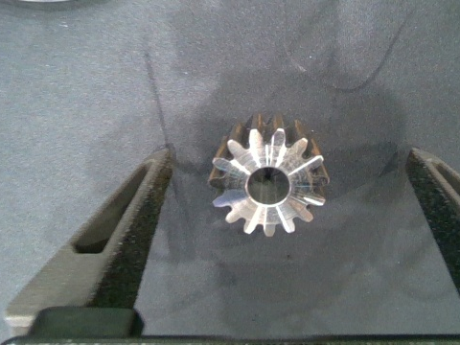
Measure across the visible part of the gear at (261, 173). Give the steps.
Real span: about 3.9 cm
Endpoints: (213, 165), (322, 185)
Span in the image = sqrt((322 - 213)^2 + (185 - 165)^2) = 111 px
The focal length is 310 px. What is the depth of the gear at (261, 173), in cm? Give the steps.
Distance = focal length * real span / span in the image = 310 * 3.9 / 111 = 10.9 cm
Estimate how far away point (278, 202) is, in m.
0.111
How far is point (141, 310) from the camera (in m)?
0.170
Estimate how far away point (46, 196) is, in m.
0.141
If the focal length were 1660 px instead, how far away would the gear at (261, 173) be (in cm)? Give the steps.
Distance = focal length * real span / span in the image = 1660 * 3.9 / 111 = 58.3 cm
